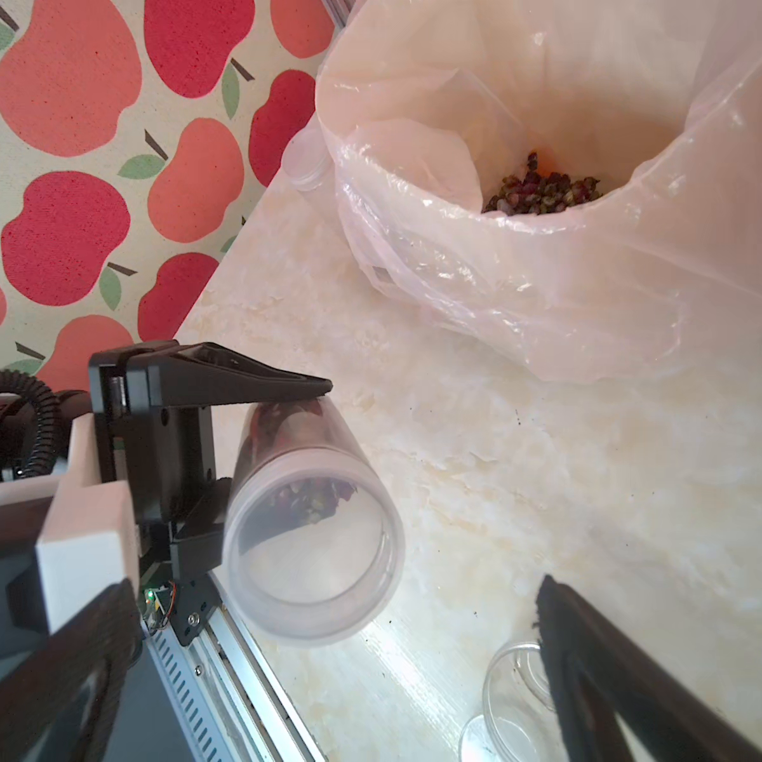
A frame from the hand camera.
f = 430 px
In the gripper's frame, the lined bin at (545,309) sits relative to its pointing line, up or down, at 2.4 cm up.
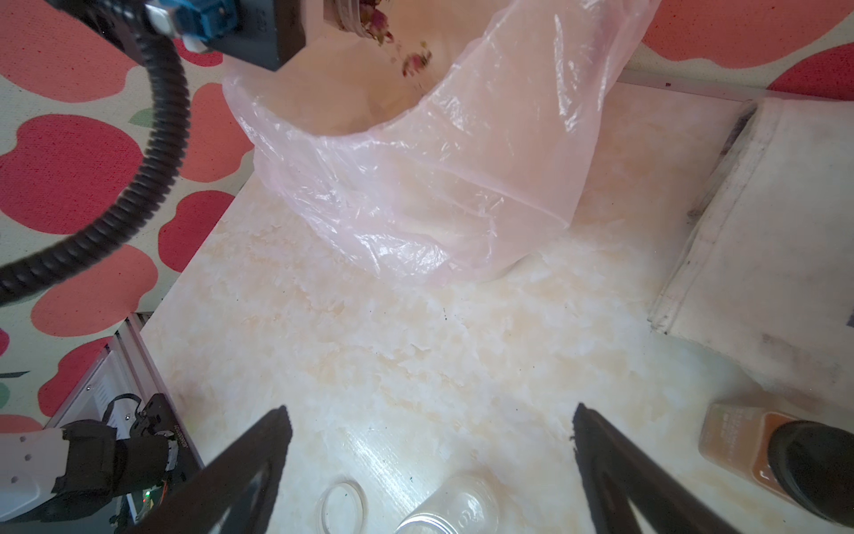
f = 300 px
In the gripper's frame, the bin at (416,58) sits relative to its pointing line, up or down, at 12.2 cm up.
